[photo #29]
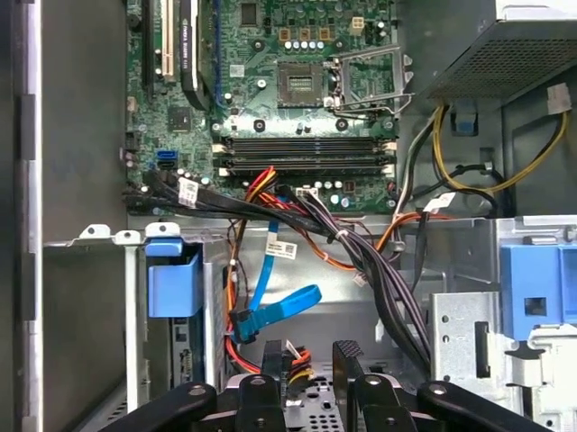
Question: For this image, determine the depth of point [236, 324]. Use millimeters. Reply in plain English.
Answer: Point [236, 324] has a depth from the camera of 232 millimetres.

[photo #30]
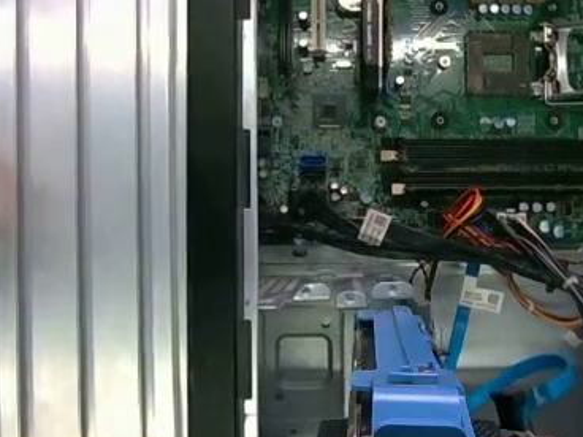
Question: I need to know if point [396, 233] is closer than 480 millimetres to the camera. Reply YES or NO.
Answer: YES

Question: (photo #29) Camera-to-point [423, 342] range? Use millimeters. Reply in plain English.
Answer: From where the picture was taken, point [423, 342] is about 215 millimetres away.

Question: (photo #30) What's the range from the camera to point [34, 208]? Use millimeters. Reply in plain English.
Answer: Point [34, 208] sits 438 millimetres from the camera.

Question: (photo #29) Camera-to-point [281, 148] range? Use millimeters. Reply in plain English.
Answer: The camera is separated from point [281, 148] by 314 millimetres.

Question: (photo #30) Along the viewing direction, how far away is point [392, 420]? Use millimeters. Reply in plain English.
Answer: The distance between the lens and point [392, 420] is 116 millimetres.

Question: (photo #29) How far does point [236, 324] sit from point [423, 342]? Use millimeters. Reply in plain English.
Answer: The distance from point [423, 342] to point [236, 324] is 116 millimetres.

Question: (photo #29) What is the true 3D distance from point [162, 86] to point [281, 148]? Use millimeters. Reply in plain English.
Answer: Going straight from point [162, 86] to point [281, 148] covers 121 millimetres.

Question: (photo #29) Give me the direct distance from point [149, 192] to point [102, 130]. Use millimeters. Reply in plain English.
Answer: Between point [149, 192] and point [102, 130], the distance is 62 millimetres.

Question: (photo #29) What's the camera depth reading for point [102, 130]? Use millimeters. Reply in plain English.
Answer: Point [102, 130] has a depth from the camera of 271 millimetres.

